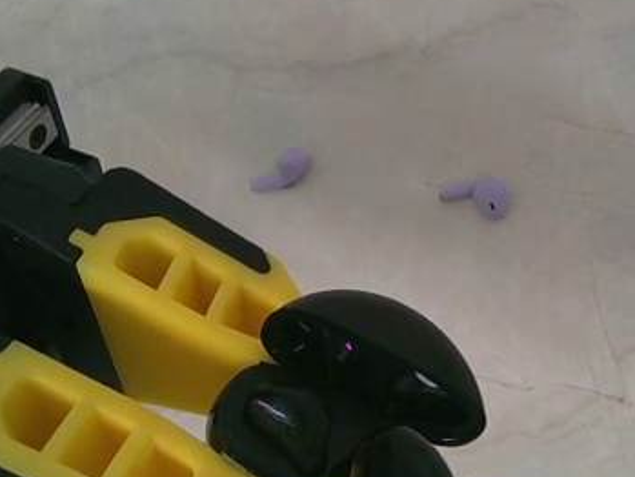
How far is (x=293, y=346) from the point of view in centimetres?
13.7

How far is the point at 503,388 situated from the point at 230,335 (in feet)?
0.587

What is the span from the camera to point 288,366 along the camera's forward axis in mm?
138

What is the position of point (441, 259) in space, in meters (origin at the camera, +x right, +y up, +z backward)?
(0.056, -0.010, -0.318)

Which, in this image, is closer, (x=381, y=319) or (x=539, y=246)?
(x=381, y=319)

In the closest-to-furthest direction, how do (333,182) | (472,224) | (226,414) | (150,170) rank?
1. (226,414)
2. (472,224)
3. (333,182)
4. (150,170)

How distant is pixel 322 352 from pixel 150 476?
38mm

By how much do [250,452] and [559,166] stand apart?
226 mm

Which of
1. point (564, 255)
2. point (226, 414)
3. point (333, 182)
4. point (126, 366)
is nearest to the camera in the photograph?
point (226, 414)

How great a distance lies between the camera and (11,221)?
0.140 meters

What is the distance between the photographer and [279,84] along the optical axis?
386mm

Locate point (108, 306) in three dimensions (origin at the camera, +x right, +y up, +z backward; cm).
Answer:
(-4.0, -1.3, -14.4)

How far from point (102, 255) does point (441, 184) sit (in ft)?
0.701

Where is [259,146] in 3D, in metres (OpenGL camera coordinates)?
(-0.029, 0.047, -0.378)

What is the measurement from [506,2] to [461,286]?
0.144 meters

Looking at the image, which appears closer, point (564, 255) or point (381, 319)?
point (381, 319)

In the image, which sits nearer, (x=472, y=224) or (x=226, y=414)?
(x=226, y=414)

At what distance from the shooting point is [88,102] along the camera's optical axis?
0.439 meters

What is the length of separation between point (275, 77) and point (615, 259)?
0.660ft

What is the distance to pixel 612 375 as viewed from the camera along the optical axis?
0.272 meters

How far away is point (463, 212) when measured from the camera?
32.1 centimetres

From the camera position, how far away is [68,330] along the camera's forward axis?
0.161m

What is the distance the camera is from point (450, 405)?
133 mm
